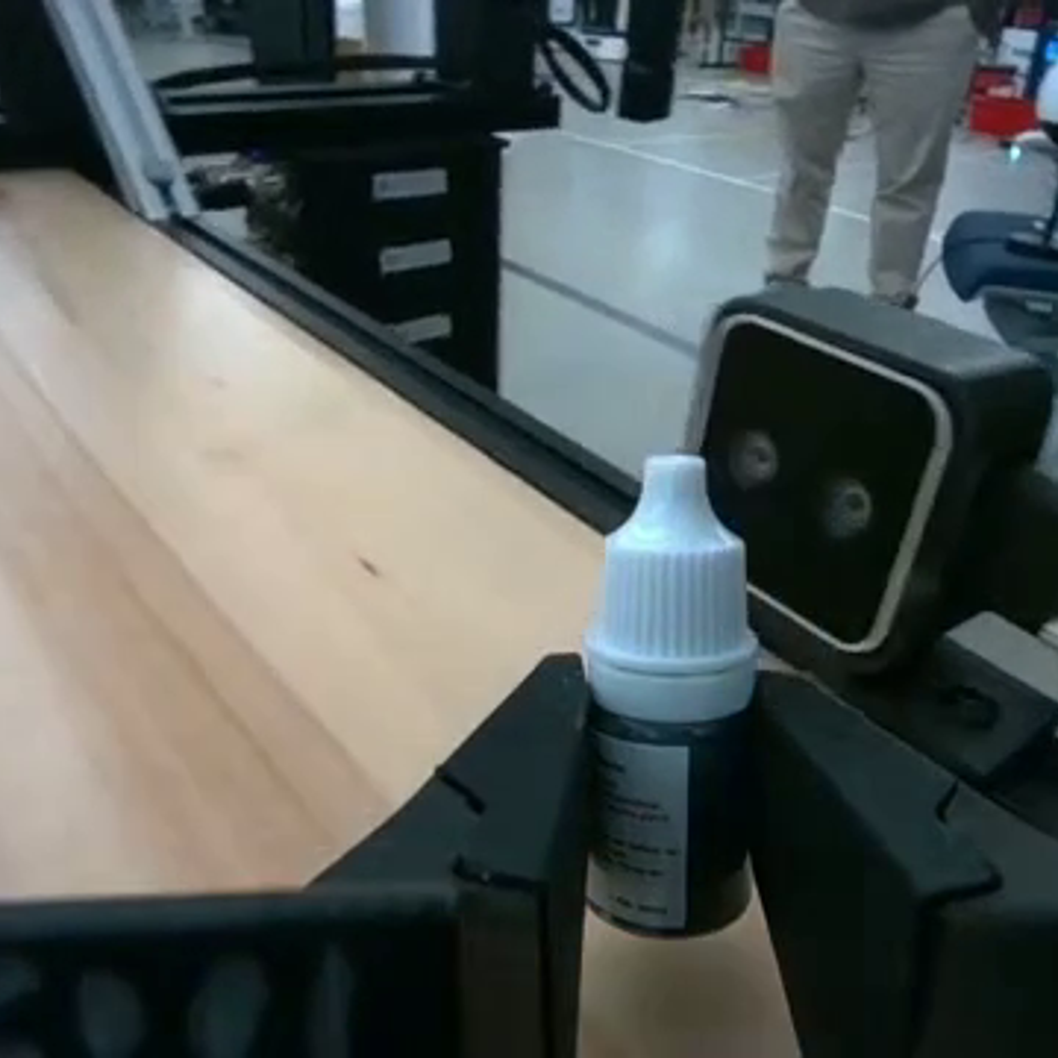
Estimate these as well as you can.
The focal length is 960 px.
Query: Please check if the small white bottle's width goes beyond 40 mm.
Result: No.
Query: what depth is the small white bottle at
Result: 92 mm.
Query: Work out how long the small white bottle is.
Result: 48 mm.
